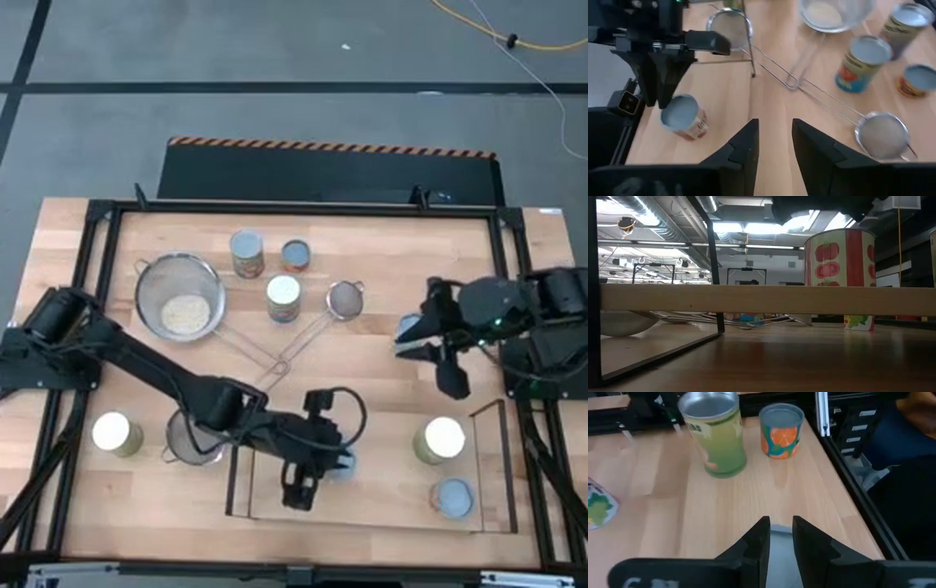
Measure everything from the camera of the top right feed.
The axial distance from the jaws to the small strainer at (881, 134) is 16.2 cm.
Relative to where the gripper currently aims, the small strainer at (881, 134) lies 19.4 cm to the right and 10.7 cm down.
